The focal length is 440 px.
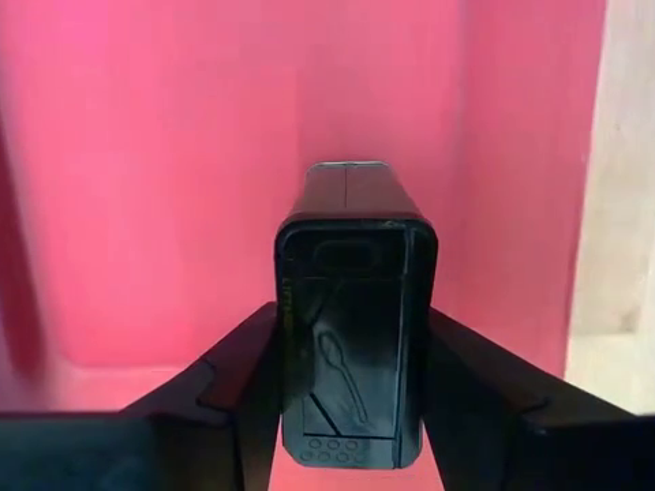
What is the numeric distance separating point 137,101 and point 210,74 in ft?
0.091

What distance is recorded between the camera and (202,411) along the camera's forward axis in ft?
0.185

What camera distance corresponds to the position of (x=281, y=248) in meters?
0.081

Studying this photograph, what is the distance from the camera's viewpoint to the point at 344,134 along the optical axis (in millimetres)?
160

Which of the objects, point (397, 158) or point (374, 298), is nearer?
point (374, 298)

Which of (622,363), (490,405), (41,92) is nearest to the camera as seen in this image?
(490,405)

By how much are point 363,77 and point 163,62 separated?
0.228 feet

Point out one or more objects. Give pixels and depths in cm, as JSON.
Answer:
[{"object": "black box", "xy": [354, 347], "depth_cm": 8.5}]

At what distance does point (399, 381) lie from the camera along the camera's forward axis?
87 mm

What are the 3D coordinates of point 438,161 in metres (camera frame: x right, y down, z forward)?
(0.041, -0.031, 0.166)

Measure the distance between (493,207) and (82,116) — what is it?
0.154 metres

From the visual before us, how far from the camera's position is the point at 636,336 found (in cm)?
18.9

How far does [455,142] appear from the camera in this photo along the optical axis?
164mm

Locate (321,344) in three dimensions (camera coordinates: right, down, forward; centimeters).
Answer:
(-0.1, 1.9, 8.5)

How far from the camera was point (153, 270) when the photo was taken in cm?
16.7

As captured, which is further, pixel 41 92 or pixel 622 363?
pixel 622 363

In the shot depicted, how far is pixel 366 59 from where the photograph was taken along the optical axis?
0.508 feet

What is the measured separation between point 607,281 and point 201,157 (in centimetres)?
16.7
